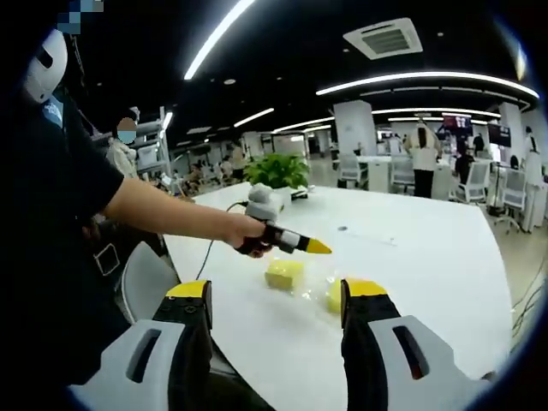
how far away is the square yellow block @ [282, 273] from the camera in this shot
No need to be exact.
42 cm, roughly.
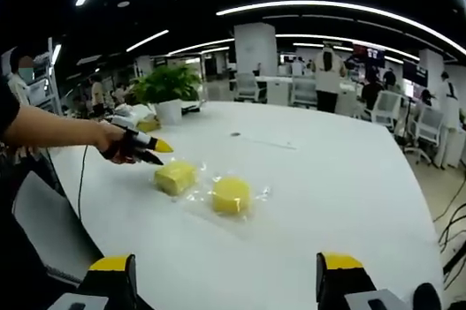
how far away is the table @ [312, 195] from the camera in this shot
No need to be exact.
38 cm, roughly.
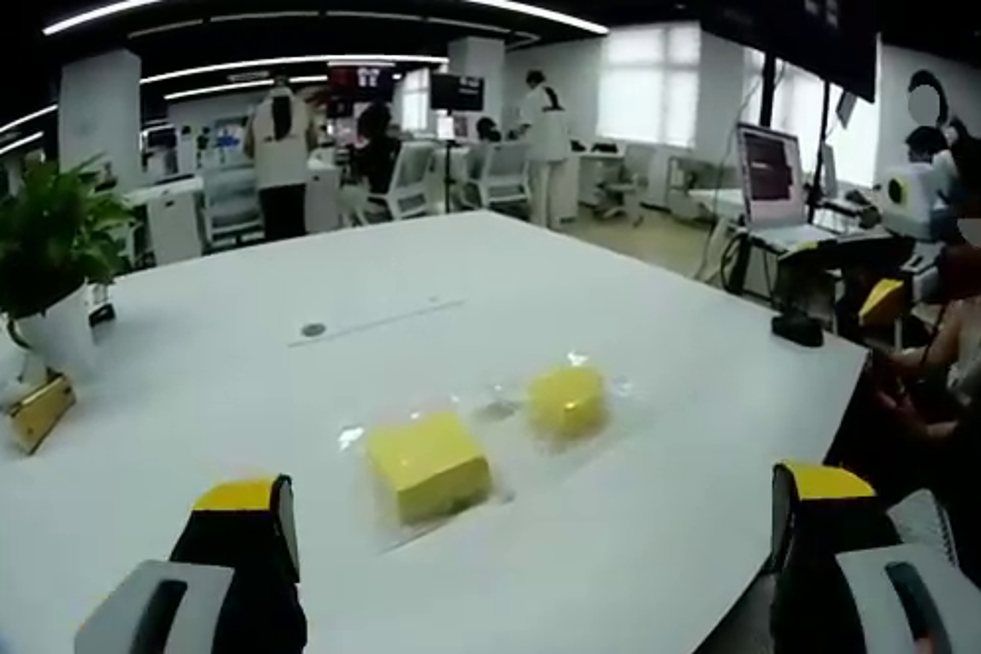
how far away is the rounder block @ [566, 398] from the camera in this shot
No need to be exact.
40 cm, roughly.
